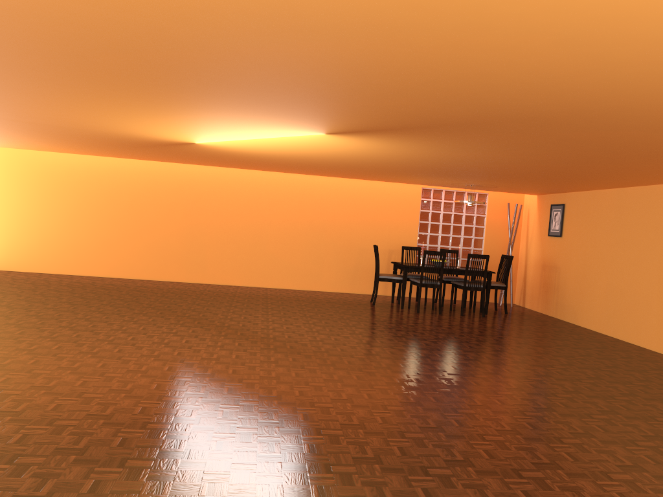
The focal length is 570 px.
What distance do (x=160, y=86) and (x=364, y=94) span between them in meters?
1.14

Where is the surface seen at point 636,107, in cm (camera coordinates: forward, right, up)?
(279, 148, 69)

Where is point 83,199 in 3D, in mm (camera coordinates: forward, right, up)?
(8310, -3584, 708)

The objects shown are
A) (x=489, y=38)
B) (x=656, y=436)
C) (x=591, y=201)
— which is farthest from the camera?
(x=591, y=201)

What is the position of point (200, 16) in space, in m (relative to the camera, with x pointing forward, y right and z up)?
(2.00, -0.46, 0.81)

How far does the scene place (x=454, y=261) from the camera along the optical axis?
8.46 meters

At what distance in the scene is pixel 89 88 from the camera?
11.1 ft

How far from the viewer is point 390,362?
444 cm

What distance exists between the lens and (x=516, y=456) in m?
2.72

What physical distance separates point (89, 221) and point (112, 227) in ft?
1.10

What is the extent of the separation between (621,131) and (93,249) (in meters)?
7.21

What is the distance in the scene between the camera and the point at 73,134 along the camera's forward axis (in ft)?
18.7

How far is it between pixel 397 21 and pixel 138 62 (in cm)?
138

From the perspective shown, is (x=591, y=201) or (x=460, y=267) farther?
(x=460, y=267)

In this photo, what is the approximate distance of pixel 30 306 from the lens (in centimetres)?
560

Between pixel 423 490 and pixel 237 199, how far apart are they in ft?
22.1

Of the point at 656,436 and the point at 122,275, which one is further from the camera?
the point at 122,275

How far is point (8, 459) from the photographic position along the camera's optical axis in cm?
227

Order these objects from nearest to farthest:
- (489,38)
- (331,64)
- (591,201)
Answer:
(489,38) → (331,64) → (591,201)

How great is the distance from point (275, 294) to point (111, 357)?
4.14 meters

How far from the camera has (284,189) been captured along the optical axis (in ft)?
28.3

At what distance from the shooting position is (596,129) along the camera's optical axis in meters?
3.41

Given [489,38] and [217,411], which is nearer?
[489,38]
